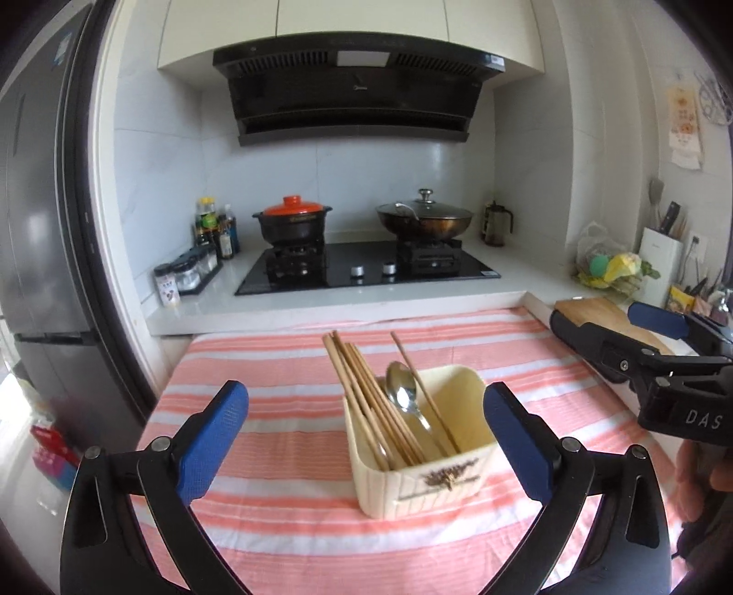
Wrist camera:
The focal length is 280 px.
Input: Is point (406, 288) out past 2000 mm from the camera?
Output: no
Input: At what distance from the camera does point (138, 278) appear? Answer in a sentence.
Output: The camera is 561 mm from point (138, 278).
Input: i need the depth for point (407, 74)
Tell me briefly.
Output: Around 721 mm.
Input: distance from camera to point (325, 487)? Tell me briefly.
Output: Depth: 302 mm.
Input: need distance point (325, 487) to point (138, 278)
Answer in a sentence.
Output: I'd say 667 mm.
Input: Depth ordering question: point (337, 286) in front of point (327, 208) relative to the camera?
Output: yes
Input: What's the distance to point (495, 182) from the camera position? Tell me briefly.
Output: Roughly 1107 mm from the viewpoint.
